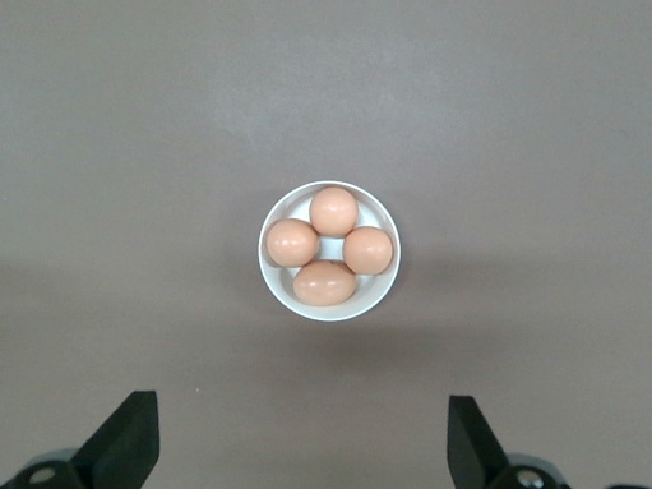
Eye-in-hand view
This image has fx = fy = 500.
* **camera range to the spot at (485, 13):** 16.7 in.
* **the spot at (378, 369) depth (from camera):** 18.8 in.
* **depth to the spot at (319, 84):** 17.5 in.
* **the spot at (377, 456) camera depth:** 19.3 in.
